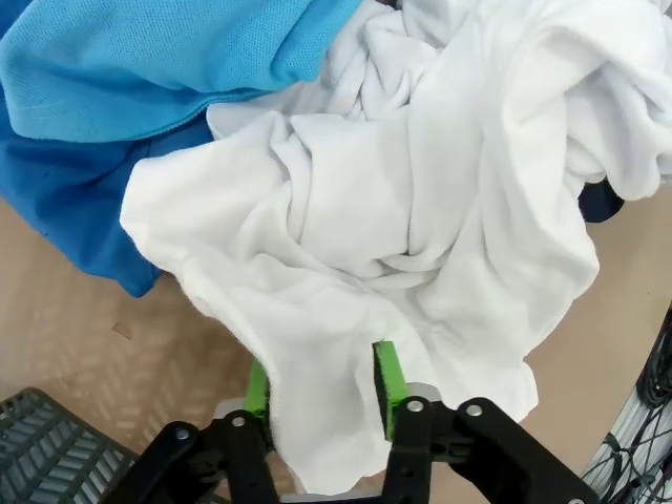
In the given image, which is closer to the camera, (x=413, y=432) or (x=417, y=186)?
(x=413, y=432)

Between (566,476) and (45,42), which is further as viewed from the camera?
(45,42)

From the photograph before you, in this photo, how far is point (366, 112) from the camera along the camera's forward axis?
175 mm

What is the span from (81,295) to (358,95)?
7.58 inches

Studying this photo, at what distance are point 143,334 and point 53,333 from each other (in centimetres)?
6.5

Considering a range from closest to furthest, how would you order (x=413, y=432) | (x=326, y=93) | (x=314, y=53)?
(x=413, y=432) < (x=314, y=53) < (x=326, y=93)

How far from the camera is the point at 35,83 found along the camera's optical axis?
0.109 meters

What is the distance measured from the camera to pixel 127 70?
122mm

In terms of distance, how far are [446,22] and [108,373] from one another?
274 millimetres

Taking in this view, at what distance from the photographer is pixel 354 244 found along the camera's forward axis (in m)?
0.156

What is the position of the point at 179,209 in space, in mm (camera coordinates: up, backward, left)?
(17, -134, 59)

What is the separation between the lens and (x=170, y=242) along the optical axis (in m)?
0.130

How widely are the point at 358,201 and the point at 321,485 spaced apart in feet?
0.386

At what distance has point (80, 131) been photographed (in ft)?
0.457

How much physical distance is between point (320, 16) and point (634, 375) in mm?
393

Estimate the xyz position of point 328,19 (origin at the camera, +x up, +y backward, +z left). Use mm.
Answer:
(101, -140, 3)

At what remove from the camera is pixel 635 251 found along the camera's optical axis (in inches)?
10.22

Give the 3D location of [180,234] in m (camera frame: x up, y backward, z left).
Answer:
(0.008, -0.134, 0.058)

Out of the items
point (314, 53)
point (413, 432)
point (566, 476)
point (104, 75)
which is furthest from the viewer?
point (314, 53)

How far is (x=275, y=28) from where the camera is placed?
0.425ft

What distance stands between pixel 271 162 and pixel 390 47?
84 mm

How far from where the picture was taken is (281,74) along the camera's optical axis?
146 mm
